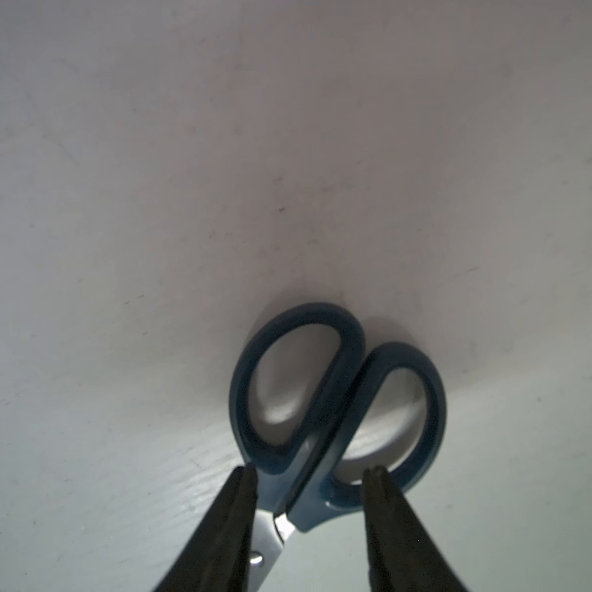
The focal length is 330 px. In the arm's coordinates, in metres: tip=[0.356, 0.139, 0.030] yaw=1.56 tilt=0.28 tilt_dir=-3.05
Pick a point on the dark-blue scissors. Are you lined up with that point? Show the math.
Dark-blue scissors: at (338, 384)
Where the gripper would land: (306, 451)
Offset right in the picture ≈ 0.010 m
Offset up in the picture ≈ 0.021 m
Picture right, in the arm's axes = (cos(yaw), sin(yaw)) = (cos(1.56), sin(1.56)) = (0.011, 1.000)
Picture up, in the arm's axes = (-sin(yaw), cos(yaw)) = (-1.000, 0.011)
Move = offset right × picture right + offset up × picture up = 0.010 × (0.011, 1.000) + 0.021 × (-1.000, 0.011) = (-0.021, 0.010) m
Target = tip + move = (0.356, 0.139) + (-0.021, 0.010) = (0.335, 0.149) m
Length of the move = √((-0.021)² + 0.010²) = 0.023 m
Lined up (within 0.02 m)? 0.023 ≥ 0.02, so no
